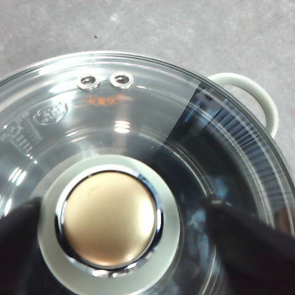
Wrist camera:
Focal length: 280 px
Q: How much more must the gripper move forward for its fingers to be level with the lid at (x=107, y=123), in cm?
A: about 9.7 cm
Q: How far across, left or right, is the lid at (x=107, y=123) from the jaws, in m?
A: 0.013 m left
